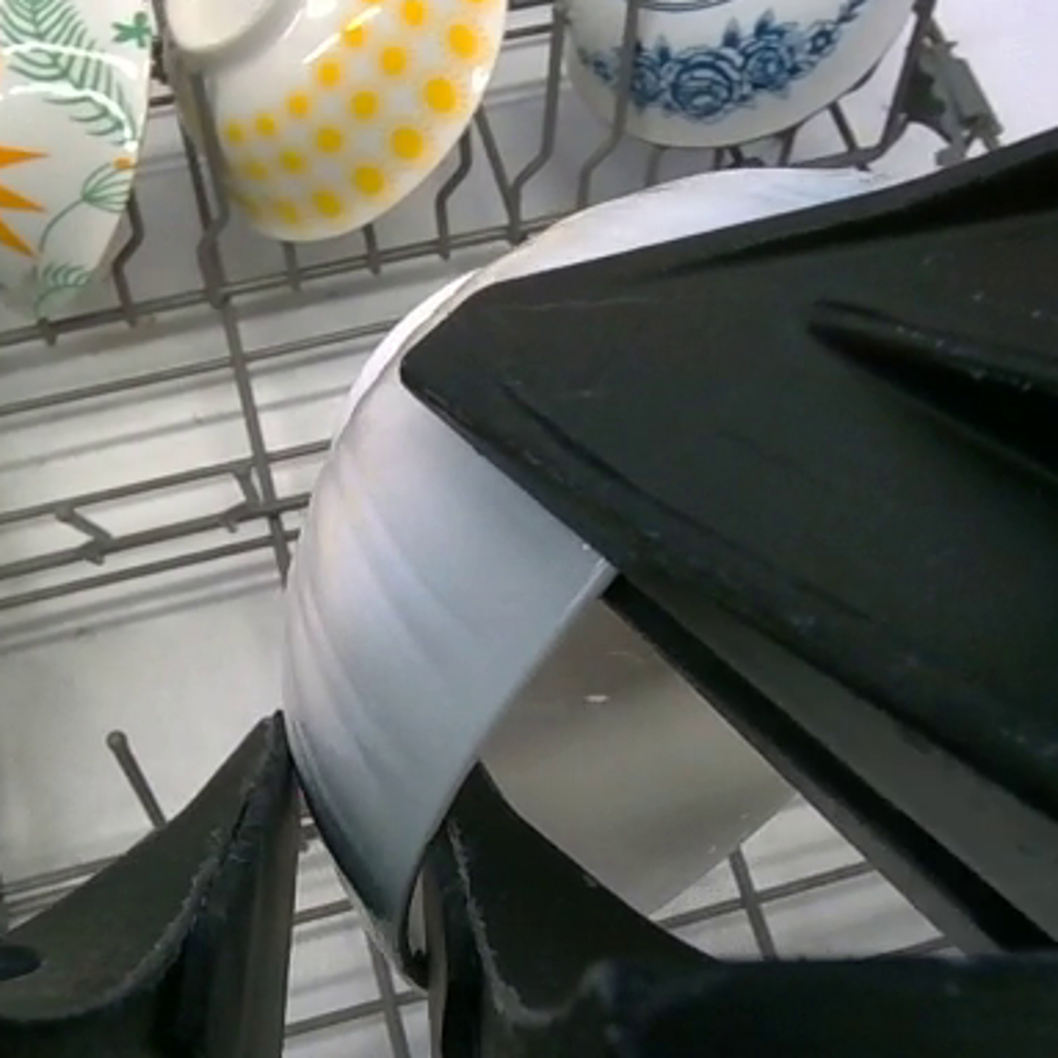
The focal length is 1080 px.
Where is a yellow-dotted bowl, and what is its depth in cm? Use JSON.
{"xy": [338, 17], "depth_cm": 28.9}
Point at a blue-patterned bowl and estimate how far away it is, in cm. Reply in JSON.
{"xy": [738, 6], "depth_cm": 30.7}
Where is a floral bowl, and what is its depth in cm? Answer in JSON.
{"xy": [6, 100], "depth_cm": 28.6}
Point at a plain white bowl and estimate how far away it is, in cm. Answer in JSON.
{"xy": [435, 587], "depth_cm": 10.2}
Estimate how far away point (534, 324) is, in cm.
9.1
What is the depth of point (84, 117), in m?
0.292
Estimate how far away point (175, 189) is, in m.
0.403
